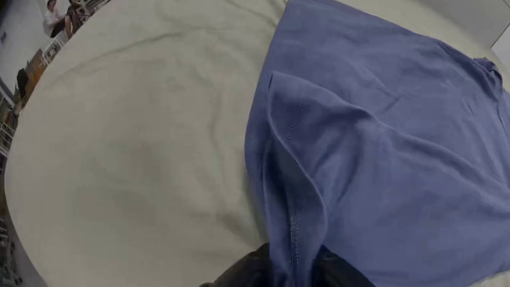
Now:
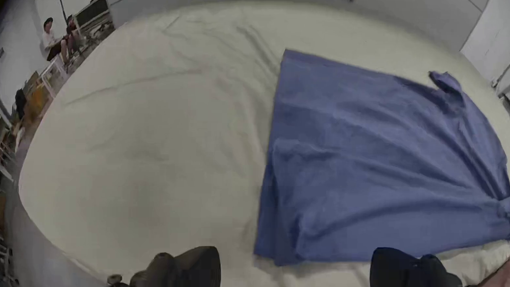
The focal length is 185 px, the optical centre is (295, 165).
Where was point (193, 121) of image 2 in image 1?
[153, 115]
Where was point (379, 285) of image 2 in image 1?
on the gripper
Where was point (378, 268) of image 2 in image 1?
on the gripper
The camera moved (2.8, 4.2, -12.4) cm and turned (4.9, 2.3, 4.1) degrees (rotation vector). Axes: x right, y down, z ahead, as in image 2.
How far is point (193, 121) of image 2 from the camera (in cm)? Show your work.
Match in image 1: (153, 115)
Lens distortion: too large to triangulate
Estimated depth ≈ 23.8 cm
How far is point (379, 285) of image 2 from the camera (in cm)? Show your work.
Match in image 1: it moves with the camera, so can't triangulate
Estimated depth ≈ 7.7 cm
